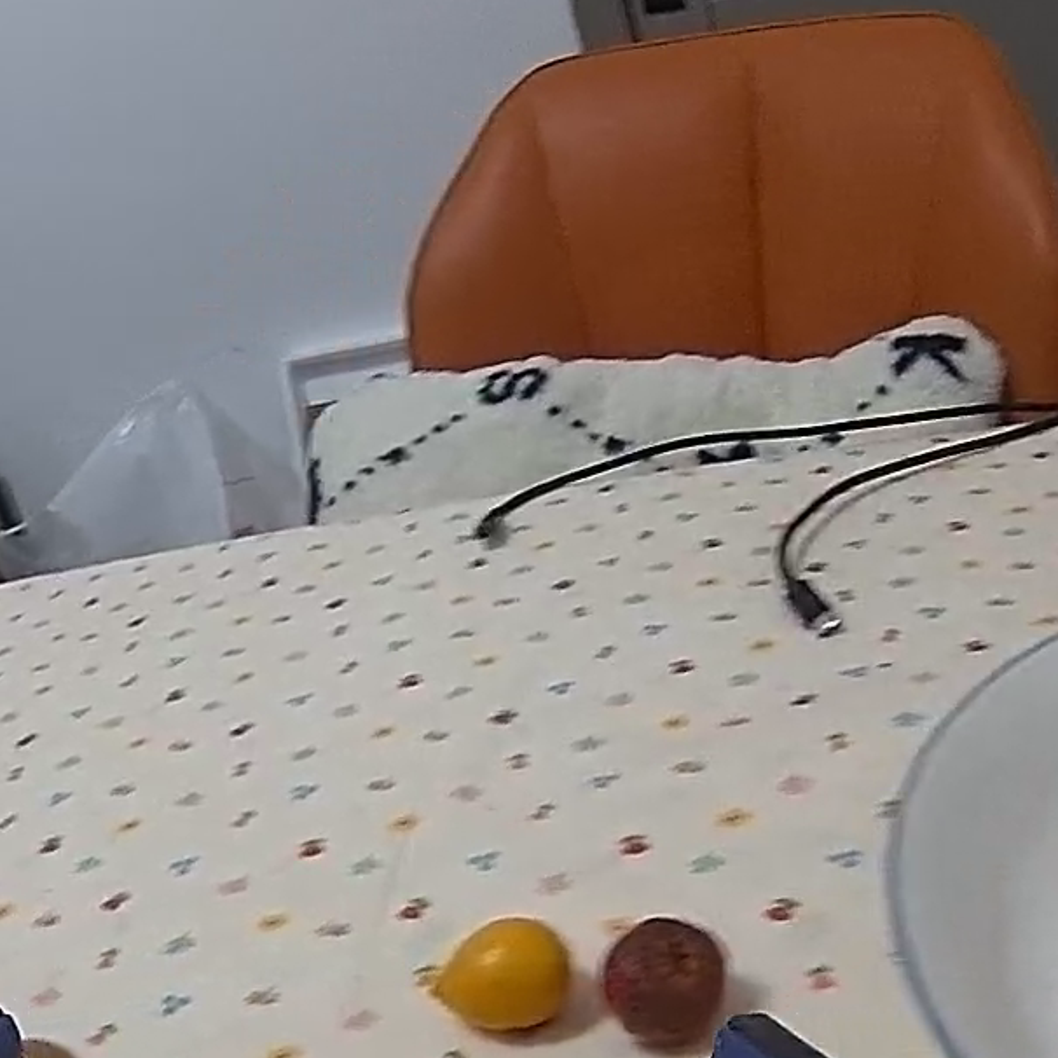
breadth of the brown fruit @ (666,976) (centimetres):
2.5
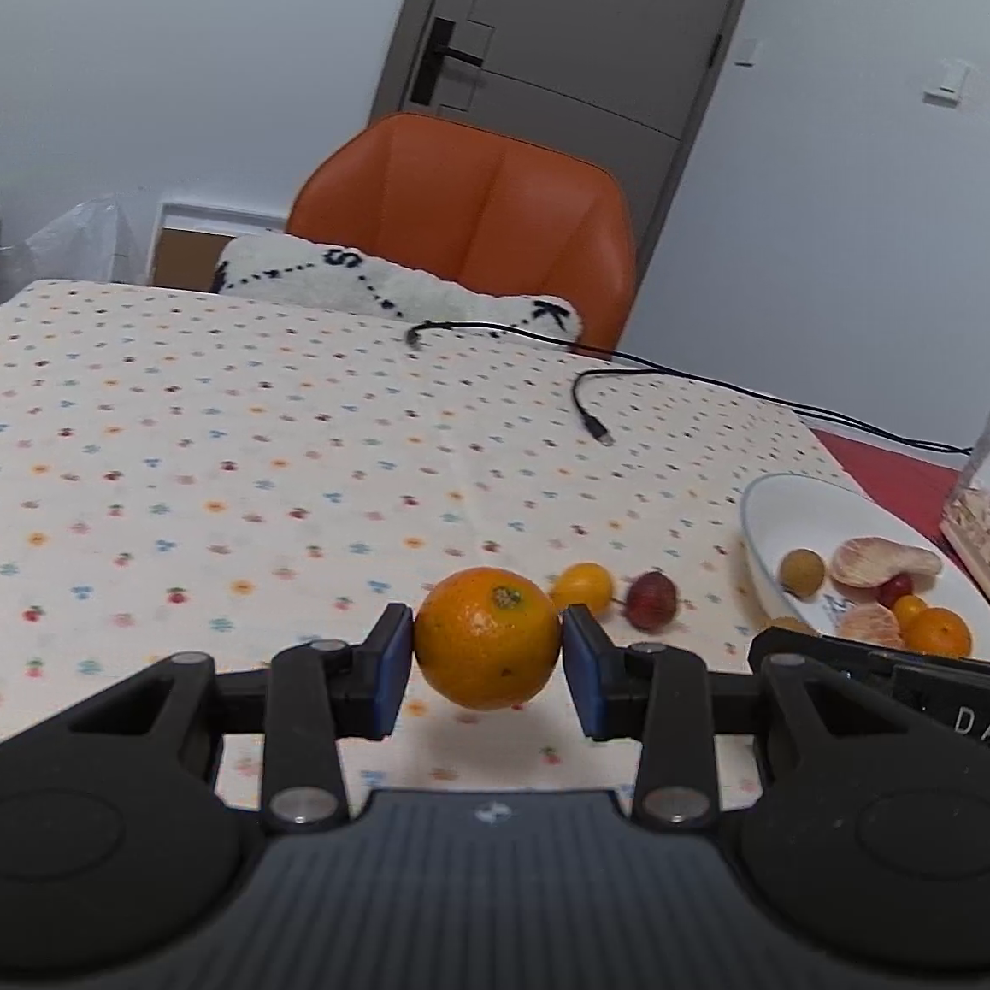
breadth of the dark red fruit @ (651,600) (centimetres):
2.6
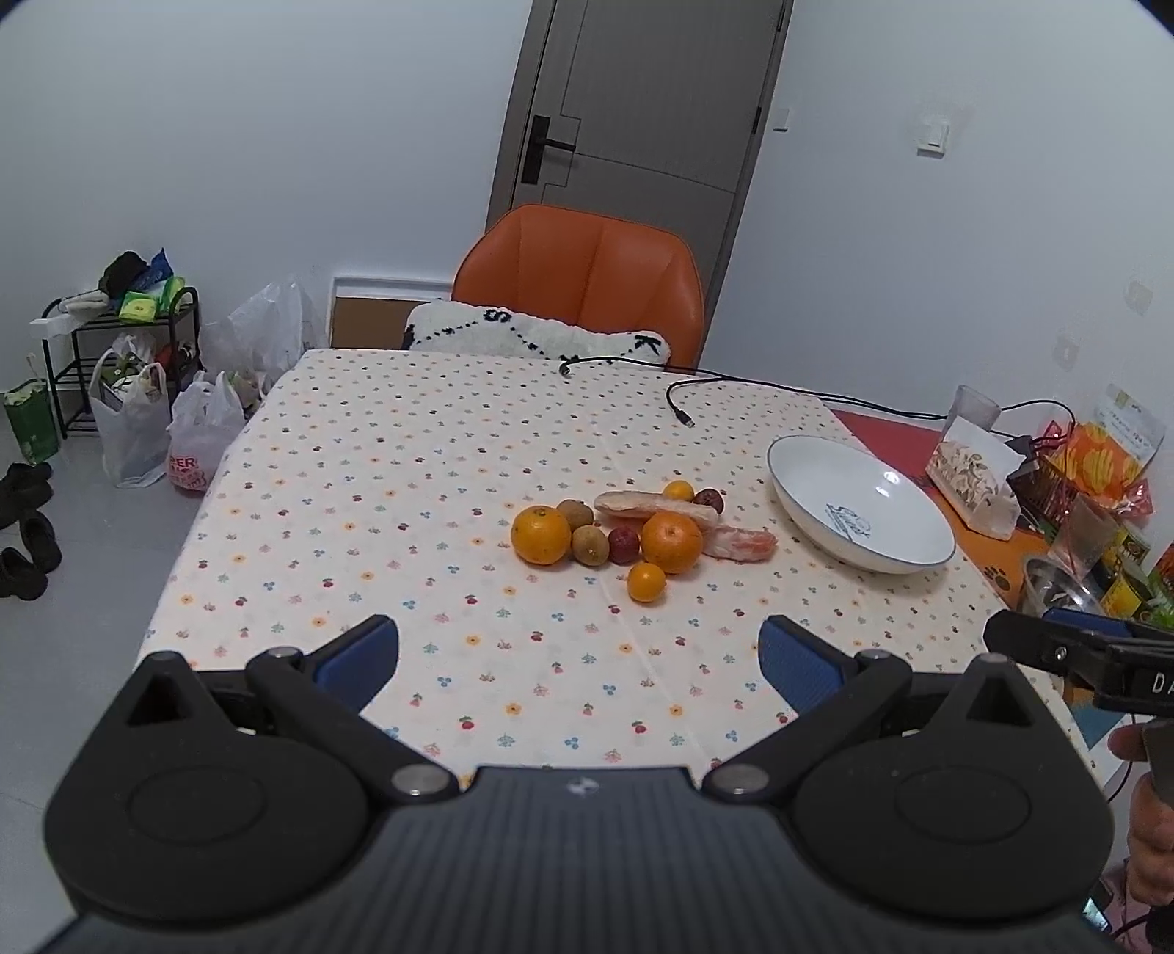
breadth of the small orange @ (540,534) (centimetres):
3.9
